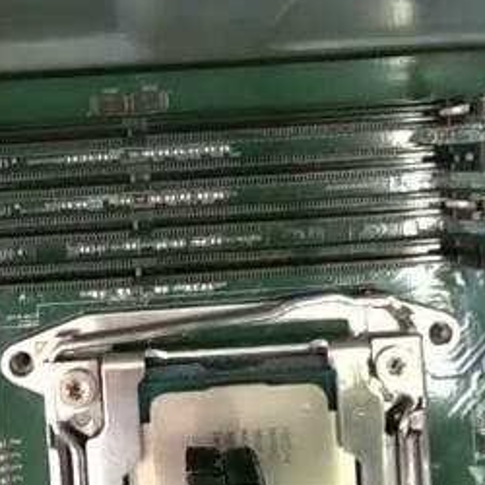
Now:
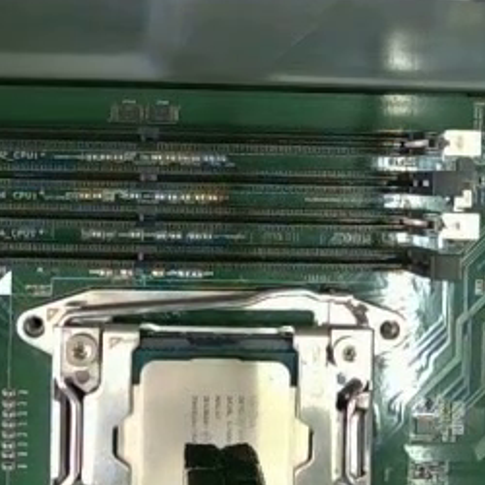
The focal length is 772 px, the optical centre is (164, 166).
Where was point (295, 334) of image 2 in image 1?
[329, 348]
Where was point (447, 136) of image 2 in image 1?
out of view
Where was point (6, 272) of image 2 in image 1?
out of view
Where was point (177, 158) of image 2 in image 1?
[172, 152]
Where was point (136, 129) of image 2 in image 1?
[121, 122]
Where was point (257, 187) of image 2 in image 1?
[269, 178]
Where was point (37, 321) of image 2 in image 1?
[25, 357]
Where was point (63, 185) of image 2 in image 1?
[40, 195]
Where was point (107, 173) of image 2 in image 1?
[91, 177]
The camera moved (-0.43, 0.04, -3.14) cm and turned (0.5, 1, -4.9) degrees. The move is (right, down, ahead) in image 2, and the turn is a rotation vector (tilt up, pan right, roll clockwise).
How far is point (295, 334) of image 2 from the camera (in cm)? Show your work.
Same point in image 1: (329, 348)
Lens distortion: small
Without the rotation = (329, 348) rotated by (-0.5, -1, 4.9) degrees = (299, 367)
Disparity in y = 367 − 334 = 33 px
Pixels from centre = 367 − 166 = 201 px
Depth = (focal length × move down − pixels from centre × move ahead) / disparity = (772 × 0.04 − 201 × (-3.14)) / 33 = (30.88 − (-631.14)) / 33 = 662.02 / 33 = 20.1 cm
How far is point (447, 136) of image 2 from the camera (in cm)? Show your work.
Same point in image 1: out of view, so can't triangulate
Depth by eye ≈ 19.1 cm
